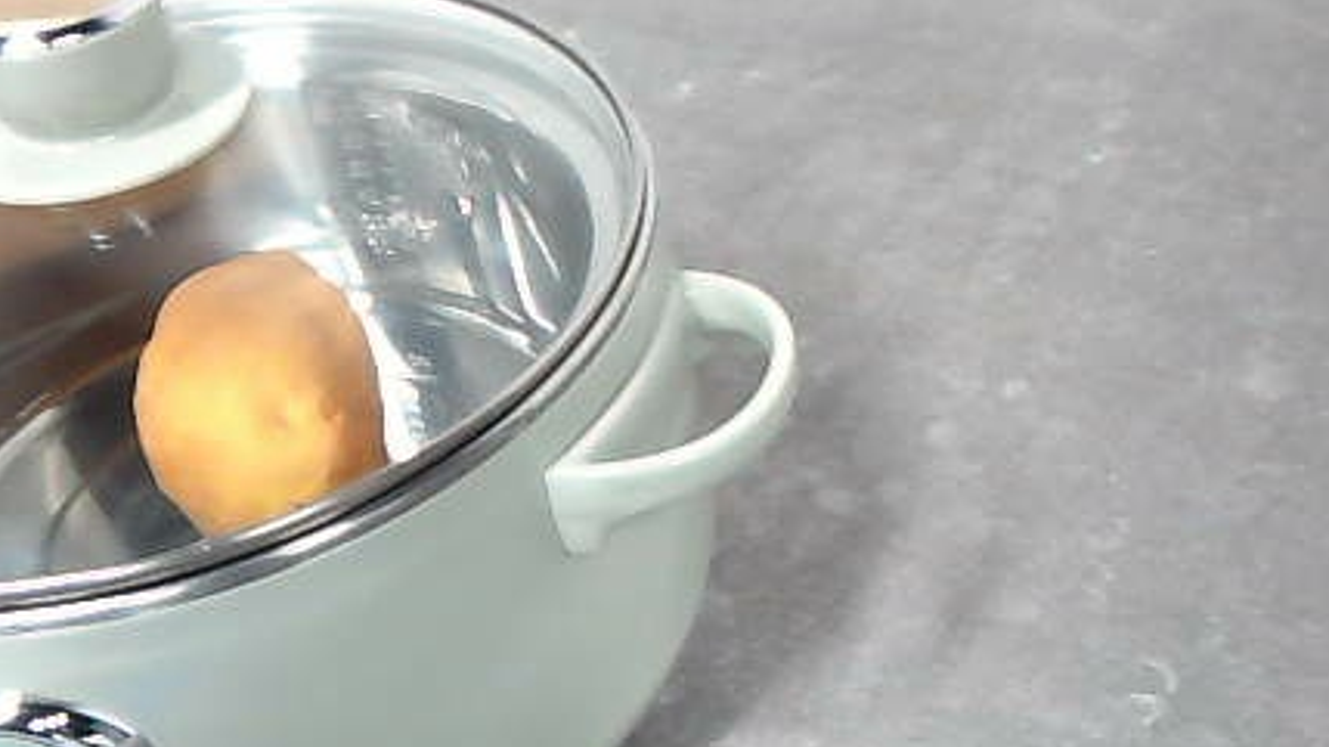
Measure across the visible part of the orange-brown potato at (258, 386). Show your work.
Real size ≈ 6.3 cm
Endpoints: (136, 435), (366, 343)
Apparent size = √((366 - 136)² + (435 - 343)²) = 248 px
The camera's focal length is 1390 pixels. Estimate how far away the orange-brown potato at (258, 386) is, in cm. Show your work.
Depth = focal length × real size / apparent size = 1390 × 6.3 / 248 = 35.3 cm
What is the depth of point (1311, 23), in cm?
58.1
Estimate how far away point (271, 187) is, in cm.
40.2
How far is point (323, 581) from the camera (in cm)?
26.0
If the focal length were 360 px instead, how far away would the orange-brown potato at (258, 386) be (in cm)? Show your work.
Depth = focal length × real size / apparent size = 360 × 6.3 / 248 = 9.1 cm
